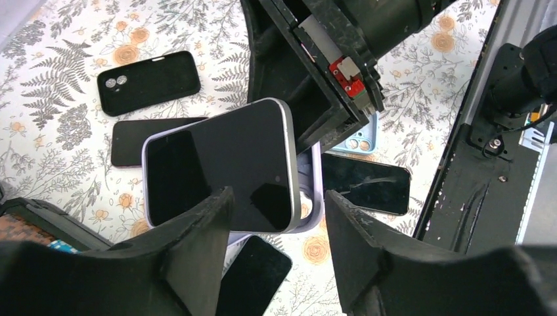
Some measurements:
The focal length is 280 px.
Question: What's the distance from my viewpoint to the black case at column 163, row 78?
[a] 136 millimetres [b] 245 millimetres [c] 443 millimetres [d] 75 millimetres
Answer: c

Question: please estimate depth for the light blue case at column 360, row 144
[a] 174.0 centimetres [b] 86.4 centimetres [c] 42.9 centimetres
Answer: c

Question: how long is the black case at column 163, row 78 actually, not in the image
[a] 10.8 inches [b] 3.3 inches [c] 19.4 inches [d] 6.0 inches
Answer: d

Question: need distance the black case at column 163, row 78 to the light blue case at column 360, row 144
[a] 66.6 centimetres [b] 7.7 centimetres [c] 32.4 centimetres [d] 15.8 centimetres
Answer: c

